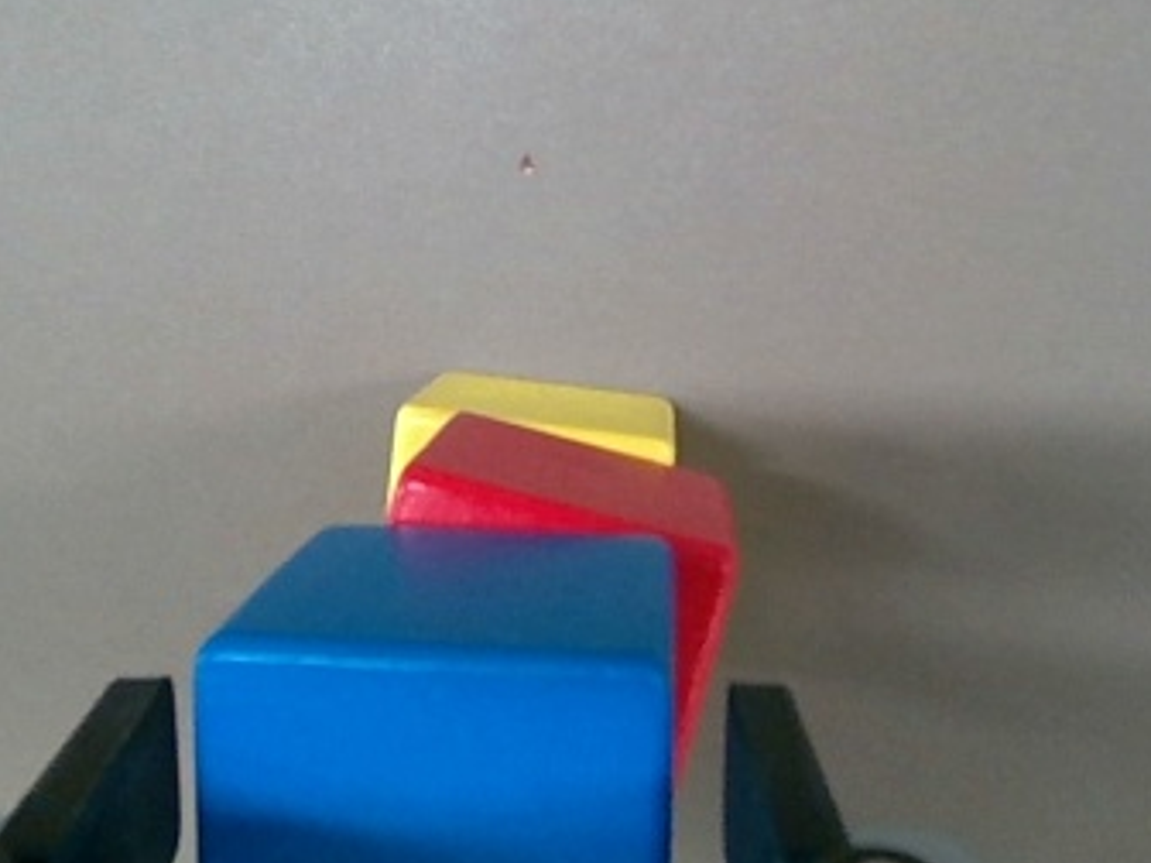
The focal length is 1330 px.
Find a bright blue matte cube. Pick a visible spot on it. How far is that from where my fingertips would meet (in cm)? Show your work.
Where the fingertips would meet: pixel (462, 748), depth ~ 16.4 cm
Bright blue matte cube: pixel (429, 714), depth ~ 13.2 cm
Forward = object depth - fingertip depth = 13.2 - 16.4 = -3.2 cm
Right of the fingertips ~ -0.1 cm
Down from the fingertips ~ -1.5 cm
Straight-line distance = sqrt(forward**2 + right**2 + down**2) = sqrt((-3.2)**2 + (-0.1)**2 + (-1.5)**2) = 3.5 cm
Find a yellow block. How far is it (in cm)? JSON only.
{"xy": [628, 422], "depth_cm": 25.2}
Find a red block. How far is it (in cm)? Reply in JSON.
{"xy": [498, 481], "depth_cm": 18.3}
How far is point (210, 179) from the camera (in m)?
0.283
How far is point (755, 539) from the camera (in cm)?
27.7
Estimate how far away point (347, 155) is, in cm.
28.0
